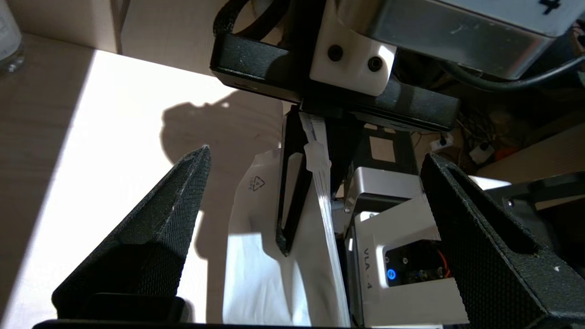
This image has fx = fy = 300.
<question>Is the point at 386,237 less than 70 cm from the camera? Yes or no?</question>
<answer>Yes</answer>
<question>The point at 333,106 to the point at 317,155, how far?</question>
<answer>2.5 cm</answer>
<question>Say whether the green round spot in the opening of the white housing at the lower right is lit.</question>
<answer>The spot is blue, not green.</answer>
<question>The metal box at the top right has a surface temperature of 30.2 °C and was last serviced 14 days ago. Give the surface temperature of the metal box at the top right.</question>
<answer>30.2 °C</answer>
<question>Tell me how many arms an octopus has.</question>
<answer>An octopus has eight arms.</answer>
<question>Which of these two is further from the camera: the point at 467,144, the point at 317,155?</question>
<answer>The point at 467,144</answer>
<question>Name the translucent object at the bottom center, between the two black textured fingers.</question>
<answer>A plastic bag</answer>
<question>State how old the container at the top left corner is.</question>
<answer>I can't tell the container's age from a photo.</answer>
